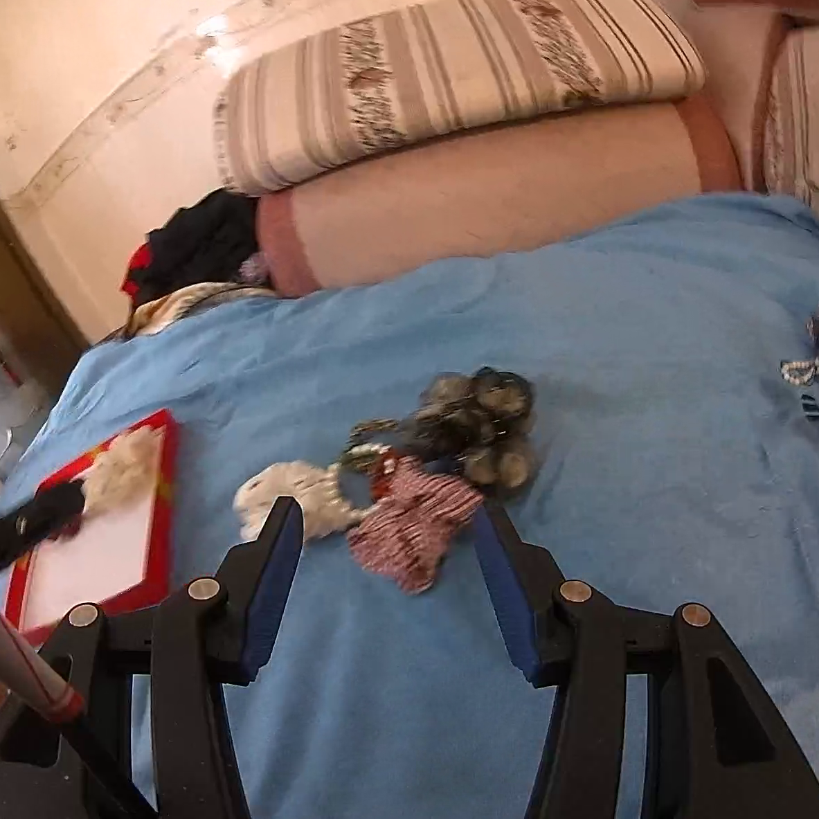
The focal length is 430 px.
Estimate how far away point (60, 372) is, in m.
1.033
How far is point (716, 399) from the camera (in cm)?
25.2
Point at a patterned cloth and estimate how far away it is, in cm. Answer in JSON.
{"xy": [407, 529], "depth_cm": 24.5}
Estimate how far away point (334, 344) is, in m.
0.477
